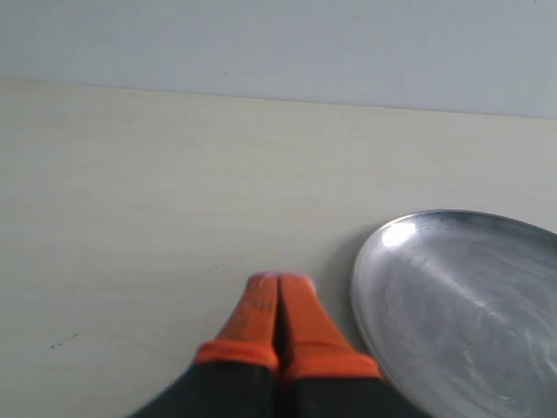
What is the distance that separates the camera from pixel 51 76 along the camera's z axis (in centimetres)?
65.0

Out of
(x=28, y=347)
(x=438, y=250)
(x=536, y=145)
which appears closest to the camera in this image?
(x=28, y=347)

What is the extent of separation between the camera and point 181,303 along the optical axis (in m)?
0.352

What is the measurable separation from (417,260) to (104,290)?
0.856 ft

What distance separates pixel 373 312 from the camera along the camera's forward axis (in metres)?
0.353

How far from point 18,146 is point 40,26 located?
0.656 ft

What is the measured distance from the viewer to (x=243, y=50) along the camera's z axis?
638mm

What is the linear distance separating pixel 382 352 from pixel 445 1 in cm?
50.8

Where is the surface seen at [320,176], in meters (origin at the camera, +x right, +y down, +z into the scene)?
(0.048, -0.037, 0.519)

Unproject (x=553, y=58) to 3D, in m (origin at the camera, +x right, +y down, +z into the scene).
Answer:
(0.407, -0.223, 0.678)

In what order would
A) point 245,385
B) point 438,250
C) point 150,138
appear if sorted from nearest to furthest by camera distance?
point 245,385, point 438,250, point 150,138

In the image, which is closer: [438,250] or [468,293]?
[468,293]

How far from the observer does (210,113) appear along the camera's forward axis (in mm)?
622

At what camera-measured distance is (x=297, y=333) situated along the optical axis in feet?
0.292

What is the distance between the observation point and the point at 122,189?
46.1 centimetres

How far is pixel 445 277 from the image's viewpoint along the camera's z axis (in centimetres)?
39.4

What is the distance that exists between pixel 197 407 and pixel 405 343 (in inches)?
11.69

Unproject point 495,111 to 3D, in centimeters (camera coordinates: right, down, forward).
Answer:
(34.4, -15.5, 72.8)

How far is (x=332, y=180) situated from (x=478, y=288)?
7.60 inches

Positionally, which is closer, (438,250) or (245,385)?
(245,385)

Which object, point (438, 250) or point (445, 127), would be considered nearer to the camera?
point (438, 250)

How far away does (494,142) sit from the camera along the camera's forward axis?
25.08 inches

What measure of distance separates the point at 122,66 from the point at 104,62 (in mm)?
24
